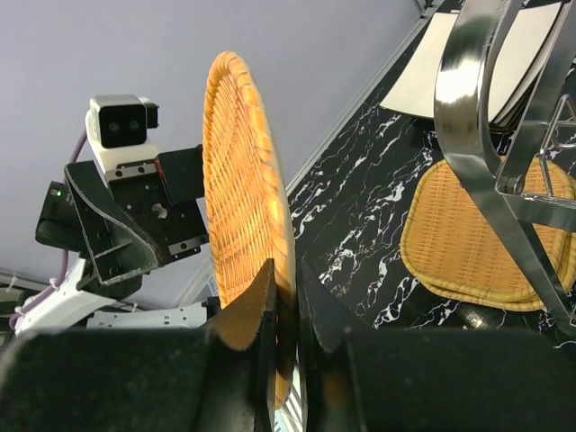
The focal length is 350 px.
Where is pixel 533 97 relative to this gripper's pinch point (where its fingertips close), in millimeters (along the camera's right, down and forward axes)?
(117, -78, 17)

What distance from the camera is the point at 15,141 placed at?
61.5 centimetres

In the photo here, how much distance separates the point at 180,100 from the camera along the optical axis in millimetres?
700

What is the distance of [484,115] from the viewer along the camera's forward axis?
13.8 centimetres

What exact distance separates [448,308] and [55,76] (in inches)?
28.77

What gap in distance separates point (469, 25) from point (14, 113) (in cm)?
71.7

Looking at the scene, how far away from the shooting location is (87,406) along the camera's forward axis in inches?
1.17

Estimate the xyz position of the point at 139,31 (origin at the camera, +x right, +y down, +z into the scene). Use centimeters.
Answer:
(-26.6, -32.9, 60.7)

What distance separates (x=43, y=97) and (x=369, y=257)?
0.629 metres

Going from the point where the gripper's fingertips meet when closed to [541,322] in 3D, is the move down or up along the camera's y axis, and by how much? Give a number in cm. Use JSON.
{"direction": "down", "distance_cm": 10.5}

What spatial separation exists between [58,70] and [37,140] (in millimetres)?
134

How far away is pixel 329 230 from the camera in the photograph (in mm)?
705

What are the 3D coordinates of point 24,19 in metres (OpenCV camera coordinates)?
(-0.410, -0.308, 0.537)

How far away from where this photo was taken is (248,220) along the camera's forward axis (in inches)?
8.08

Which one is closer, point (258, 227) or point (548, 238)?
point (258, 227)

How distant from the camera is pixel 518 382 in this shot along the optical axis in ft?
0.101

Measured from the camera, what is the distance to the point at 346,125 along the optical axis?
794 millimetres

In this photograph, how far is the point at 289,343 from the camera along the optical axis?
114mm

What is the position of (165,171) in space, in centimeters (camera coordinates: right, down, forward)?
(-11.8, -4.5, 32.9)

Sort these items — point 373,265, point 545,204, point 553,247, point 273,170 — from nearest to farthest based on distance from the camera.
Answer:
1. point 273,170
2. point 545,204
3. point 553,247
4. point 373,265

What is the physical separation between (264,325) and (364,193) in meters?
0.624

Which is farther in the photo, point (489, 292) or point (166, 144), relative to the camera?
point (166, 144)

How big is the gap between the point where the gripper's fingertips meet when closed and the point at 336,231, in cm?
55.1

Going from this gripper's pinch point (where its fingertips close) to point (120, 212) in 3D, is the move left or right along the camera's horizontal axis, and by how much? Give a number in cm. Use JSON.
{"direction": "left", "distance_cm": 12.6}

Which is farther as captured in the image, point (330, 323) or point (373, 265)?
point (373, 265)

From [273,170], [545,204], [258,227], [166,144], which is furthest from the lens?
[166,144]

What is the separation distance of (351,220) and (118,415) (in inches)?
26.13
